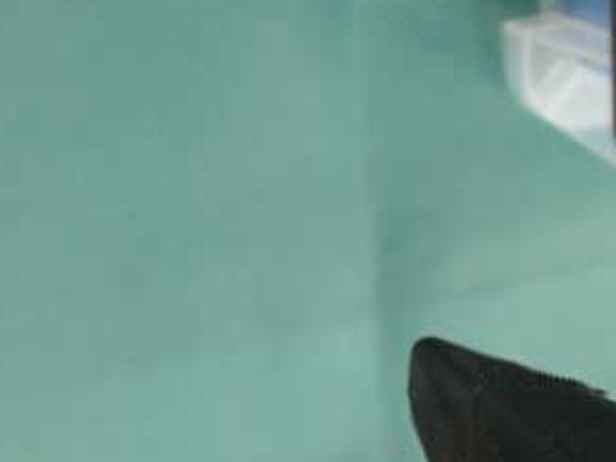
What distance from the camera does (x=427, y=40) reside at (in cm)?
42.4

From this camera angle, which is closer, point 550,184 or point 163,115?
point 163,115

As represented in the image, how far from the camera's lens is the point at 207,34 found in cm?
40.1

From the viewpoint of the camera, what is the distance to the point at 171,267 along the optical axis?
42.3 centimetres

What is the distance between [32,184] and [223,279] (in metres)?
0.07

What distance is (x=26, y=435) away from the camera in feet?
1.40

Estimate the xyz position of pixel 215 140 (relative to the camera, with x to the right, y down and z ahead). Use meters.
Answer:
(-0.029, -0.028, 0.413)

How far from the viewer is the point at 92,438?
434mm

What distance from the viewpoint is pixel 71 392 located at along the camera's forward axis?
0.43m

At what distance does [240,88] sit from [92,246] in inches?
2.65

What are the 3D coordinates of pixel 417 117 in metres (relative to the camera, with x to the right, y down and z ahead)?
(0.034, -0.036, 0.431)

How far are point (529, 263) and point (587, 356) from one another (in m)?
0.05

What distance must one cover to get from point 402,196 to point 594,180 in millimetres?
68

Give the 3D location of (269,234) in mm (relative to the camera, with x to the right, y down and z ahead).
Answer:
(-12, 1, 429)

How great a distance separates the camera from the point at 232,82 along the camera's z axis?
408mm

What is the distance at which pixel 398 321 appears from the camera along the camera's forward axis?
45.4 centimetres

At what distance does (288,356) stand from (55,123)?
113mm

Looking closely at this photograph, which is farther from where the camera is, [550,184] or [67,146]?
[550,184]

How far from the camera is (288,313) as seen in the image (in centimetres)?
44.0

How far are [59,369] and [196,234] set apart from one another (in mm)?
63
